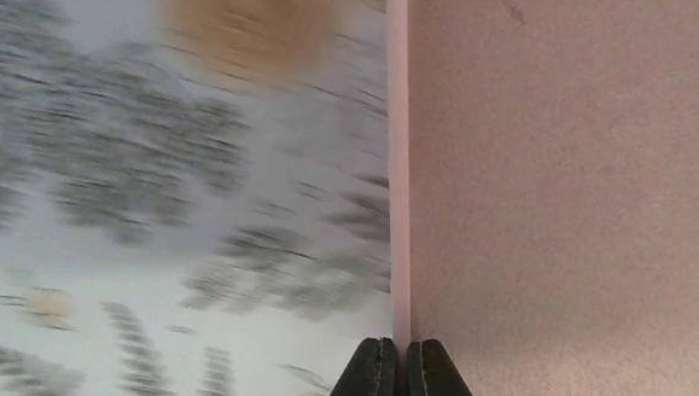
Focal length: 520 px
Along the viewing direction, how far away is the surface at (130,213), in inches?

Approximately 5.2 in

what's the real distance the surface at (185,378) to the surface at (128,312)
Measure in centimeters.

Approximately 2.3 cm

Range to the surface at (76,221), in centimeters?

Approximately 13.4 cm

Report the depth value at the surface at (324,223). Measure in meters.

Approximately 0.132 m

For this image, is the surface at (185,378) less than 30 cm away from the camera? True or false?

True

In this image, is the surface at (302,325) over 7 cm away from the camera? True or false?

True

